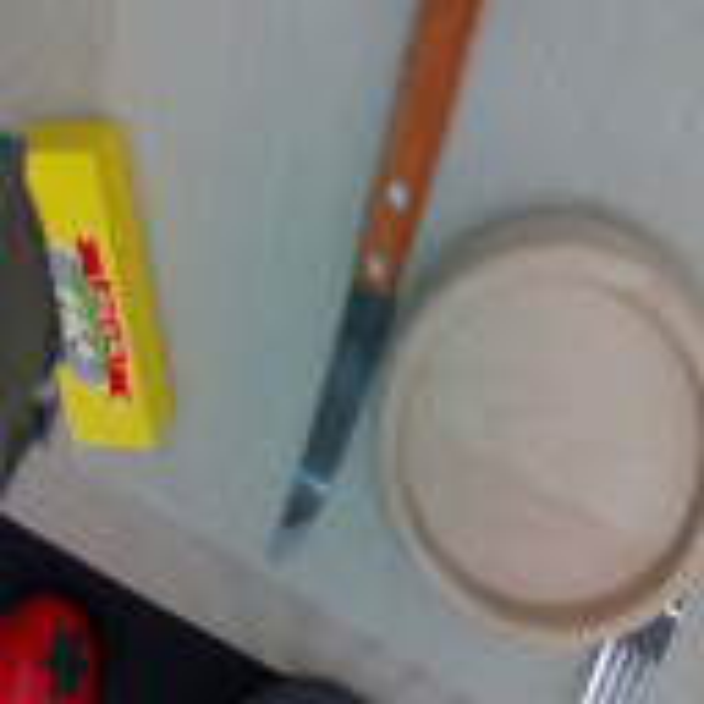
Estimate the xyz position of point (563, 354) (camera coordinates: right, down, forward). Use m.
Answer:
(0.082, -0.001, 0.259)

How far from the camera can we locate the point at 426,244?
0.249m

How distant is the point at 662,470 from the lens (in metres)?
0.263

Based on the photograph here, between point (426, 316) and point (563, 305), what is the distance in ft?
0.173

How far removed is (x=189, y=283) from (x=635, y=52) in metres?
0.170

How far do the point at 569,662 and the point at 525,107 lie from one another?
208 mm

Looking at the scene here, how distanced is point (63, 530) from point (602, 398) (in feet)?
0.781

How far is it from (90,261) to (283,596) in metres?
0.156

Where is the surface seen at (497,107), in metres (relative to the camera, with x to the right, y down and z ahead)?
(0.050, -0.065, 0.232)

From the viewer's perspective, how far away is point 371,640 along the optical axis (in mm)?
350

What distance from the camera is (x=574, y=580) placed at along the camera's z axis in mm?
285

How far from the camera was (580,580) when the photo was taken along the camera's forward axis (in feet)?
0.934

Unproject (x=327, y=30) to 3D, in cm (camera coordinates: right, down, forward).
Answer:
(-0.8, -8.2, 22.5)

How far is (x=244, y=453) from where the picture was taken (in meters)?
0.292

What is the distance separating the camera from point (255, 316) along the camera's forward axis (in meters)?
0.268

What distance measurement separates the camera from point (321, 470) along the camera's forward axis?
0.291 m

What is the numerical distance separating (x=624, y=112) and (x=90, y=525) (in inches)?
9.98

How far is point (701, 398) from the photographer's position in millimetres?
247
